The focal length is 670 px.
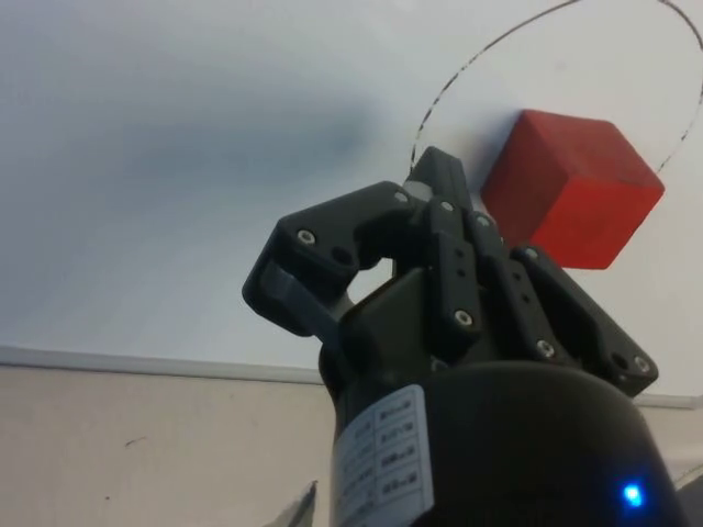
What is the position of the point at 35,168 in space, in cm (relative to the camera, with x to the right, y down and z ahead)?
(-13.5, -4.5, 28.6)

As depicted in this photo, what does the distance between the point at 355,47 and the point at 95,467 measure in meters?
0.336

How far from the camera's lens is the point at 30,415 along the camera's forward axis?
403mm

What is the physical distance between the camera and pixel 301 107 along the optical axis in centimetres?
29.0

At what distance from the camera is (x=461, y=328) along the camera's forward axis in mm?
139

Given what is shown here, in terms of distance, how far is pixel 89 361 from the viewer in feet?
1.246

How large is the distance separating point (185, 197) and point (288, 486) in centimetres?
29.9

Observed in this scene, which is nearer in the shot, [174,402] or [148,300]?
[148,300]

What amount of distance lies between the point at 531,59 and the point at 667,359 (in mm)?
298

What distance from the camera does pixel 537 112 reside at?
296 mm

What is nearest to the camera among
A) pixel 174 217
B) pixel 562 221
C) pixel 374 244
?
pixel 374 244

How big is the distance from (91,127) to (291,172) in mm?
88

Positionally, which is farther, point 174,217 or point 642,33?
point 174,217

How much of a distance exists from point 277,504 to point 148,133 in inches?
14.18

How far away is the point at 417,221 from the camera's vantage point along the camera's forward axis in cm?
18.8

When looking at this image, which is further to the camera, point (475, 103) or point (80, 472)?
point (80, 472)

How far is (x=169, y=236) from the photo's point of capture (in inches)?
12.91

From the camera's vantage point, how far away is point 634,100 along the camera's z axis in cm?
31.0

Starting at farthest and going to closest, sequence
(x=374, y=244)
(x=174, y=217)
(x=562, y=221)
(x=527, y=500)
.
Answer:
(x=174, y=217) > (x=562, y=221) > (x=374, y=244) > (x=527, y=500)

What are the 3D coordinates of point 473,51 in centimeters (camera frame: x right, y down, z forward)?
(5.0, -9.3, 27.9)

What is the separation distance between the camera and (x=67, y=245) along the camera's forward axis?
31.9cm

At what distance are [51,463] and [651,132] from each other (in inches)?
16.14

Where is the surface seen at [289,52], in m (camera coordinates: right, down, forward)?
(-0.026, -0.090, 0.270)
